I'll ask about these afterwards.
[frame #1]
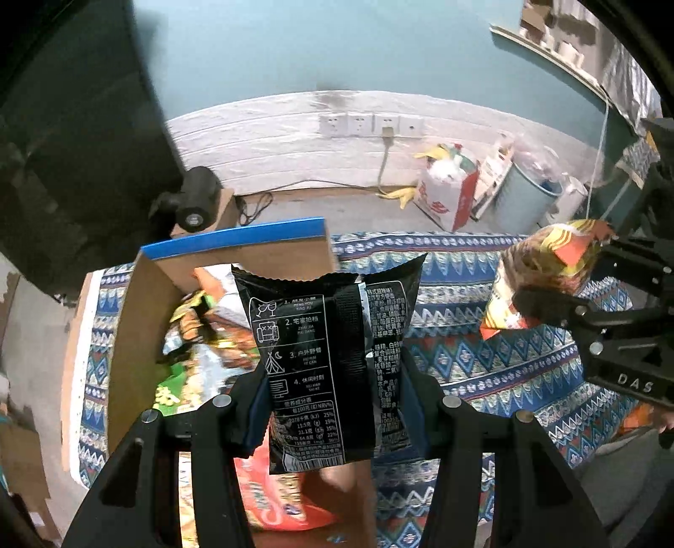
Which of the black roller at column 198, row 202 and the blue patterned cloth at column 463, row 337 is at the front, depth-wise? The blue patterned cloth
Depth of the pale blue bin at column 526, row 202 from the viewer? ~0.714 m
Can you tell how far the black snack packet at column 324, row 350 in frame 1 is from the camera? ~0.097 m
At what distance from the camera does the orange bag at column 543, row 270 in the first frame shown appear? ~0.102 m
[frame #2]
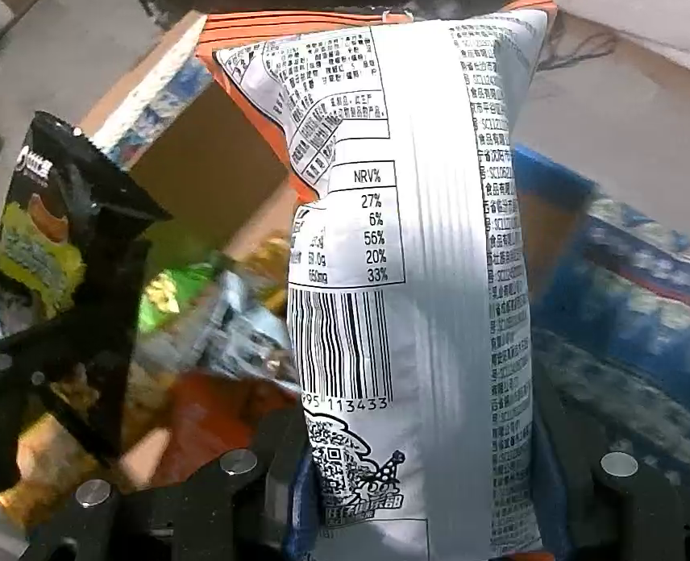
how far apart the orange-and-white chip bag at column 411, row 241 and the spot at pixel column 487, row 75 ~0.038 m
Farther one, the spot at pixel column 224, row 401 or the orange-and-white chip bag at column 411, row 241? The spot at pixel column 224, row 401
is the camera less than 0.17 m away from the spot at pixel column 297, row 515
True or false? True
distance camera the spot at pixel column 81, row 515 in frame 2 ~0.068 m
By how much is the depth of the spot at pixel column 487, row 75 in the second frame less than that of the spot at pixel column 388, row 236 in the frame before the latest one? 0.258 m
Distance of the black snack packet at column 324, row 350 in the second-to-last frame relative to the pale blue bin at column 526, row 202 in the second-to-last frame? ~0.984 m
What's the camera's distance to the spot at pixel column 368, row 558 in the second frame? ~0.092 m
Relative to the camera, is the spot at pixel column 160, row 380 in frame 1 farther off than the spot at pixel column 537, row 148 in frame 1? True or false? False
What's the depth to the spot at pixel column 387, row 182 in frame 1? ~0.916 m
